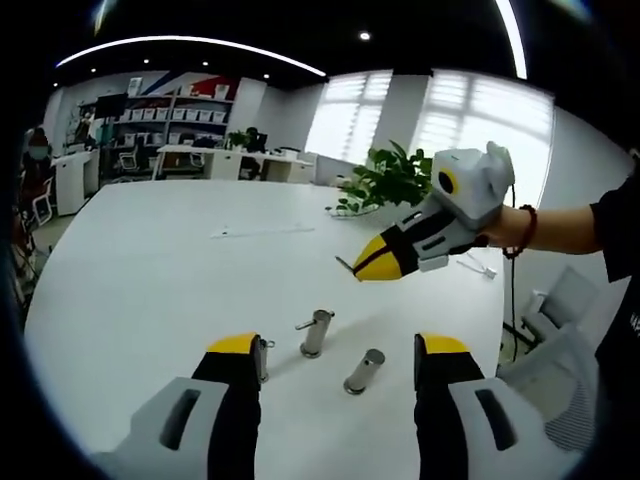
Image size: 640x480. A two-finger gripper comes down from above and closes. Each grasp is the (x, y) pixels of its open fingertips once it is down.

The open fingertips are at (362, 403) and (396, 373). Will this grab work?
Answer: No

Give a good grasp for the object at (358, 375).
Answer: [[337, 376], [388, 366]]

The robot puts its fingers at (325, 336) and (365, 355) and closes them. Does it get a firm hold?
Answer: No

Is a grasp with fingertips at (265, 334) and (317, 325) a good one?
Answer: No

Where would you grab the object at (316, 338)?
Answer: [[296, 324], [335, 344]]

